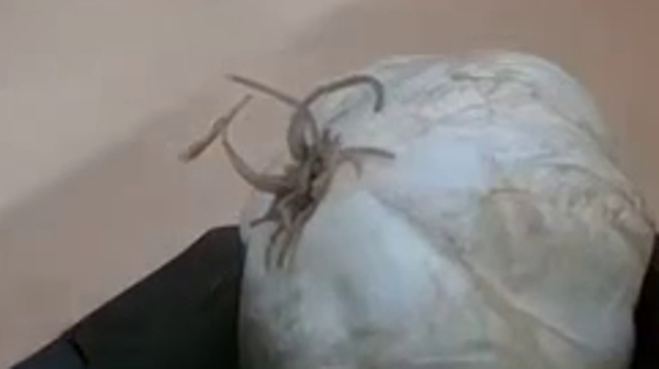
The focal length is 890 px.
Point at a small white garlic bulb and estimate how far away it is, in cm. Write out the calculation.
Position in the image: (449, 230)
Opposite edges: (245, 282), (649, 255)
Apparent span = √((649 - 245)² + (282 - 255)²) = 405 px
Real span ≈ 4.0 cm
Depth = focal length · real span / apparent span = 890 · 4.0 / 405 = 8.8 cm
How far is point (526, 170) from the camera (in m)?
0.085
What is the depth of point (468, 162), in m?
0.084
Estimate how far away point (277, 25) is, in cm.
26.3
